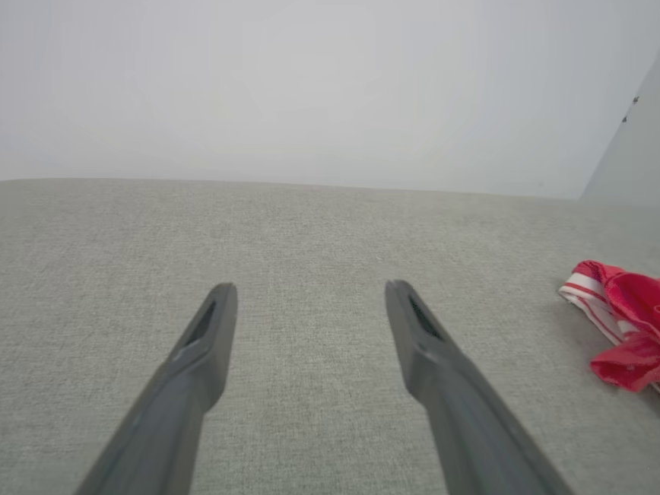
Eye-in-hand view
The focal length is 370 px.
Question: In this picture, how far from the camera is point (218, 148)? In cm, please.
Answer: 58.9 centimeters

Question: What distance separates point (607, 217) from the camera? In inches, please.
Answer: 18.2 inches

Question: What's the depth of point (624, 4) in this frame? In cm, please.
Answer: 57.9 centimeters

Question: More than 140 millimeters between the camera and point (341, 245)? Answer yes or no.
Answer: Yes

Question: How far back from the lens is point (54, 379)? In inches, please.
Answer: 7.8 inches

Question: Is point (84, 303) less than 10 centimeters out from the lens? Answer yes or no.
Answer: No

